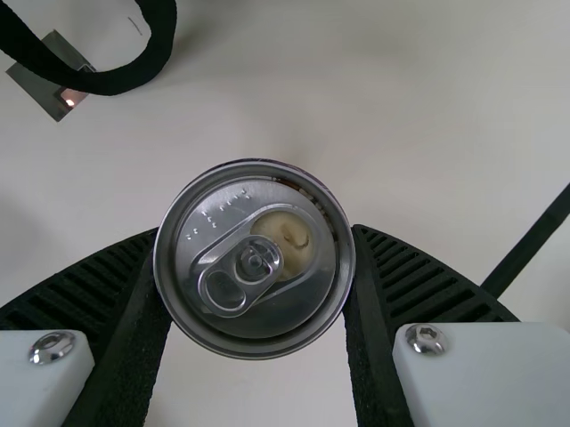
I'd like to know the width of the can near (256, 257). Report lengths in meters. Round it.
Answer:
0.05
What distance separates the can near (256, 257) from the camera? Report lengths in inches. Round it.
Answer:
4
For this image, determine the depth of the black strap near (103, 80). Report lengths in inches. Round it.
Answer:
13
